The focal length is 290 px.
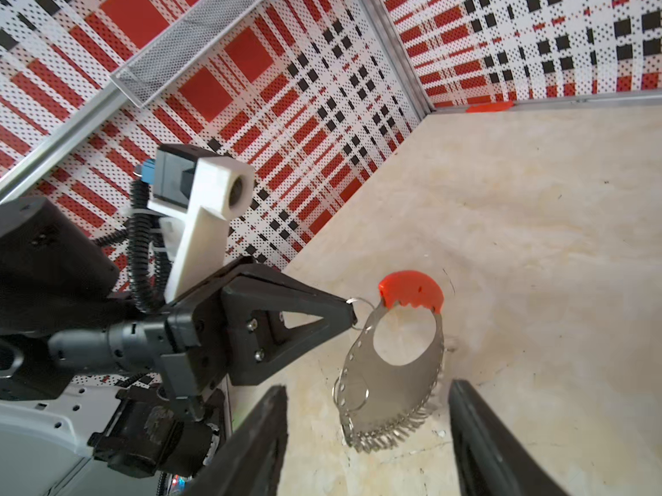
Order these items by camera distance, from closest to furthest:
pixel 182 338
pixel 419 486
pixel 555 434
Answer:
pixel 182 338 → pixel 555 434 → pixel 419 486

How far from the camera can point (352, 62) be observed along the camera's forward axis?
0.677 m

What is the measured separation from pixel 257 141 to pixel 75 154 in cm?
30.7

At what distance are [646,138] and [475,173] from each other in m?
0.210

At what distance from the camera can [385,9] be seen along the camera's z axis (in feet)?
2.093

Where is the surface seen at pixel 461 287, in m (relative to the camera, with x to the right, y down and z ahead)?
(0.168, 0.047, 0.349)

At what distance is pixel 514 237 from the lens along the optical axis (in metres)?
0.339

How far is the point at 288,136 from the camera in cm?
68.2

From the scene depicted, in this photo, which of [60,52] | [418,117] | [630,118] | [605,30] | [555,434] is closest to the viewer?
[555,434]

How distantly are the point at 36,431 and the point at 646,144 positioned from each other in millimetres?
760

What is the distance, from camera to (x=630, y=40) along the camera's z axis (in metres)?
0.345

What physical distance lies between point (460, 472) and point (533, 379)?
0.224 m

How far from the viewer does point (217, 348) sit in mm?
186

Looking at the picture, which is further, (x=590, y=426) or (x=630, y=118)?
(x=630, y=118)

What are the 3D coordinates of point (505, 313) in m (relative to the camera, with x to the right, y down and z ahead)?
(0.191, 0.067, 0.294)

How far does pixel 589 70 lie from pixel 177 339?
635 mm

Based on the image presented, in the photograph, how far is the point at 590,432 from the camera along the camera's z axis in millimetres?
199

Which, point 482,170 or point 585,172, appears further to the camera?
point 482,170

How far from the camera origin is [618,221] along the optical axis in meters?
0.268

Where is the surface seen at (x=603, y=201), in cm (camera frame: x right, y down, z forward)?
(31.1, -5.0, 29.0)

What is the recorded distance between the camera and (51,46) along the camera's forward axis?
51.6 cm

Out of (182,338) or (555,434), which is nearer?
(182,338)

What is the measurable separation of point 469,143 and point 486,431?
55.9cm
